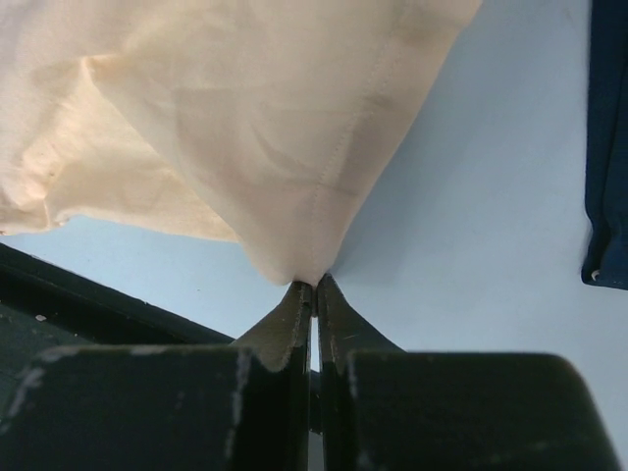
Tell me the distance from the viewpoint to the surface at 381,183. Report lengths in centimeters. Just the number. 13.6
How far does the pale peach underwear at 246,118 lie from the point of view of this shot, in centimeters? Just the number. 13.1
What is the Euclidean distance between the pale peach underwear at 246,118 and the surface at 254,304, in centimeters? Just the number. 8.4
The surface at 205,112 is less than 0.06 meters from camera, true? No
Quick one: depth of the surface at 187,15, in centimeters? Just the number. 12.1
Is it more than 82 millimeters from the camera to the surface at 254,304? Yes
